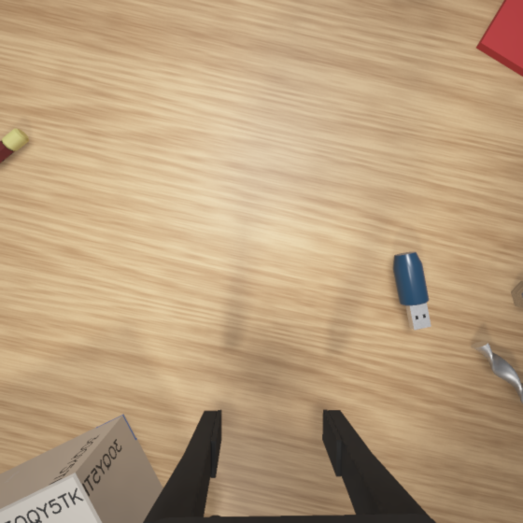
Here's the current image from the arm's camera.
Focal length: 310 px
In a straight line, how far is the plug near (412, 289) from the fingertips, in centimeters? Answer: 8.6 cm
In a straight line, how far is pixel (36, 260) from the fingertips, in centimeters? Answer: 13.7 cm
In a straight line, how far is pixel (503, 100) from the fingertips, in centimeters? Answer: 18.6 cm
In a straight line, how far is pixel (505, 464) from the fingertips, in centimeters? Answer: 12.7 cm
